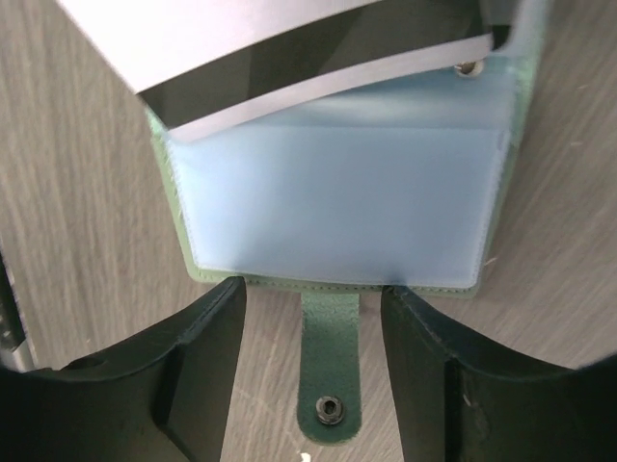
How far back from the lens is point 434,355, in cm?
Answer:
8.0 cm
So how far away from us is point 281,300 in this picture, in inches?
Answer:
6.4 in
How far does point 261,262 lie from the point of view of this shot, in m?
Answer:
0.137 m
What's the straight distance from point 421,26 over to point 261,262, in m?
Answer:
0.083 m
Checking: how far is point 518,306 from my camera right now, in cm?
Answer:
14.7 cm
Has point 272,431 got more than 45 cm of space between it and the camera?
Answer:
No
